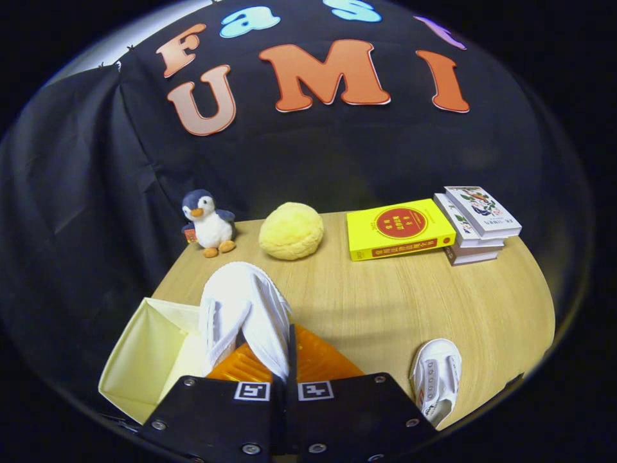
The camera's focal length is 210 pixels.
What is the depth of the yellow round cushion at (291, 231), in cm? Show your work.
Physical span ≈ 14.7 cm
Opposite edges: (262, 224), (321, 238)
Apparent span = sqrt((321 - 262)^2 + (238 - 224)^2) = 61 px
Distance from the camera = focal length * physical span / apparent span = 210 * 14.7 / 61 = 50.6 cm
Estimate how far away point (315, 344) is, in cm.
10.9
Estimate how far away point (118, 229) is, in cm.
76.7
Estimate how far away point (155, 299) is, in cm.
29.6
